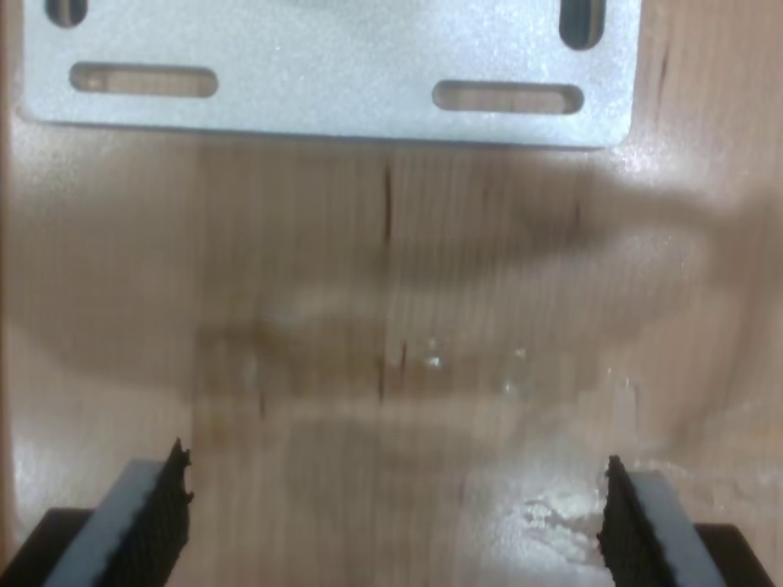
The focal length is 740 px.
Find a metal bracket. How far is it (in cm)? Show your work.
Position in the image: (332, 72)
Edge pixels: (23, 74), (634, 74)
Size in pixels = 634 - 23 = 611 px
True size: about 12.2 cm
Depth = focal length * true size / size in pixels = 740 * 12.2 / 611 = 14.8 cm
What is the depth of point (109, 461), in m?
0.168
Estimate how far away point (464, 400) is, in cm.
16.5
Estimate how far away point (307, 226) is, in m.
0.159
